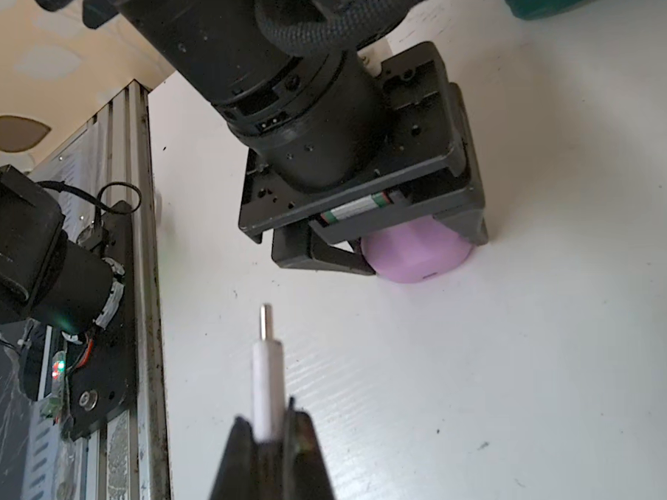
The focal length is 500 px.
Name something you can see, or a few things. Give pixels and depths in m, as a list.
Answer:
- white charging plug (265, 360): 0.101 m

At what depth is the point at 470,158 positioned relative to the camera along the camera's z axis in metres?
0.205

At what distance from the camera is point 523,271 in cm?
26.2

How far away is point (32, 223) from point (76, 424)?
0.141 metres

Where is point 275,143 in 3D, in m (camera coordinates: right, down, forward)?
(-0.023, -0.040, 0.191)

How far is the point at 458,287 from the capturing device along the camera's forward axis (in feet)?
0.902

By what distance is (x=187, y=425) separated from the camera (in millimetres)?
325

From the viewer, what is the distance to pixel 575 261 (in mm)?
252

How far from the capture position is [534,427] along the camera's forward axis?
0.773 feet

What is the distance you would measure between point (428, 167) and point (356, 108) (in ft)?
0.114

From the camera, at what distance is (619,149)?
0.862 ft

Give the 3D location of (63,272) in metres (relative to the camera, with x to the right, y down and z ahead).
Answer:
(-0.204, 0.016, 0.357)

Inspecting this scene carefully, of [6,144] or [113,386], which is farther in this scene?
[6,144]

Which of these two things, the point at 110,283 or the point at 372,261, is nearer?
the point at 372,261

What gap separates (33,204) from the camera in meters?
0.330

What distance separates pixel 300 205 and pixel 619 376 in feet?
0.468

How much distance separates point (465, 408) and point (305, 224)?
0.106 metres

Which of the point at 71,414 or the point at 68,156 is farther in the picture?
the point at 68,156
